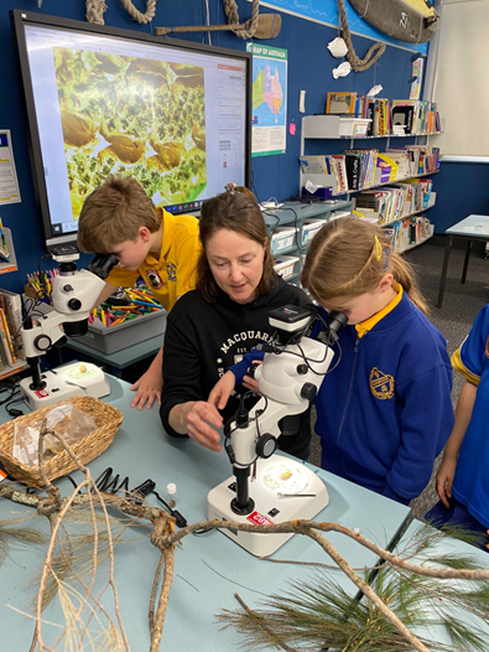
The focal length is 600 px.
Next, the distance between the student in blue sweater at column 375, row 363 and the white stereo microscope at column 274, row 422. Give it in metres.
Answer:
0.37 m
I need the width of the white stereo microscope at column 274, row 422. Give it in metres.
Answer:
0.20 m
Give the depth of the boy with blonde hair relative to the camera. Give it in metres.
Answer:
1.59 m
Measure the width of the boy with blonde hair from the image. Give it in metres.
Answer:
0.30 m
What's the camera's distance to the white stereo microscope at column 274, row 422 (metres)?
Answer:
1.03 m
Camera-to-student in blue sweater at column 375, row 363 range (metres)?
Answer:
1.30 m
